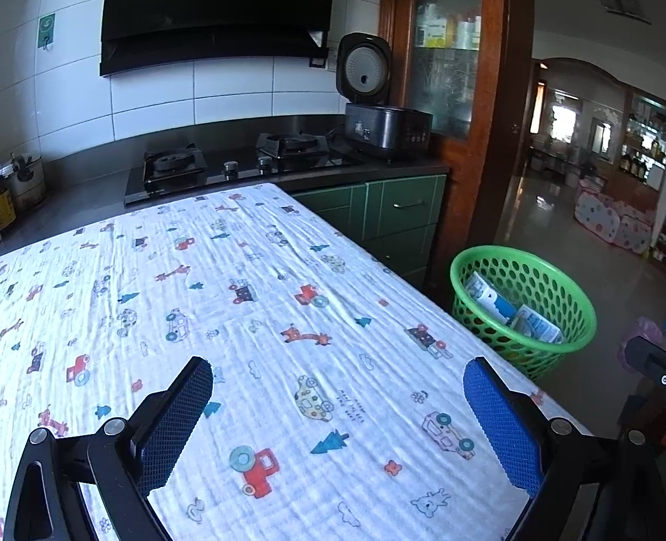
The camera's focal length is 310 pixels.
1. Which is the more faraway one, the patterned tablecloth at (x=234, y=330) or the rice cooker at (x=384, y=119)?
rice cooker
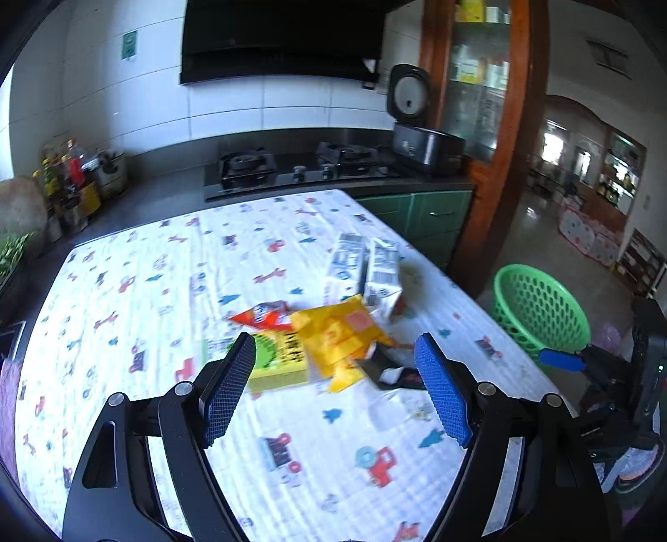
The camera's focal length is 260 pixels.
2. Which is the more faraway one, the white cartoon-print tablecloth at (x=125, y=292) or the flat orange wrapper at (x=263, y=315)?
white cartoon-print tablecloth
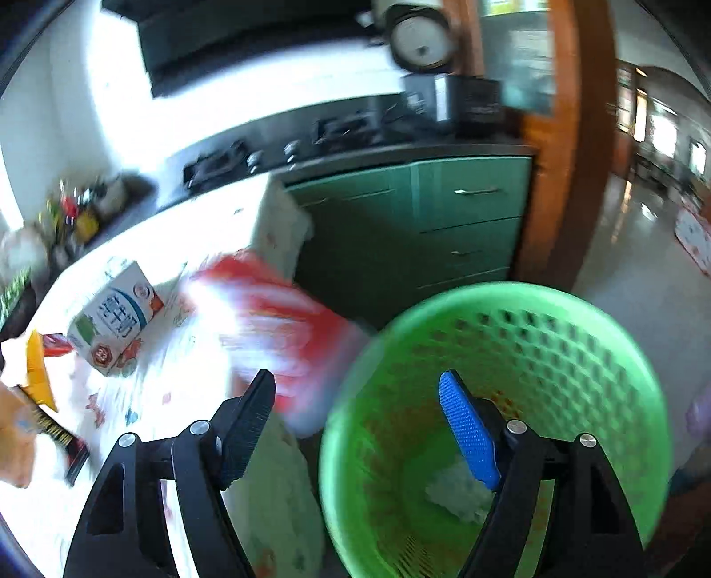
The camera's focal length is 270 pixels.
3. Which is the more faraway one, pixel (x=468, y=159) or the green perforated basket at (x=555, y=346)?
pixel (x=468, y=159)
